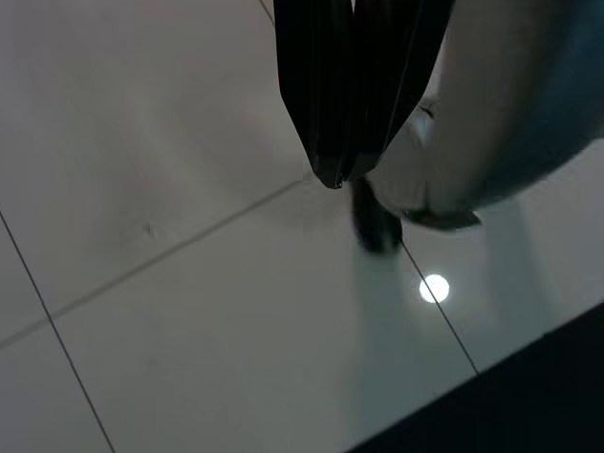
- camera range to the spot at [452, 268]: 61 cm
- the spot at [97, 429] z-depth: 62 cm
- camera-to-spot at [268, 182] distance: 65 cm
- the spot at [131, 230] distance from lens: 67 cm
- the spot at [417, 315] depth: 61 cm
- range to the spot at [130, 247]: 66 cm
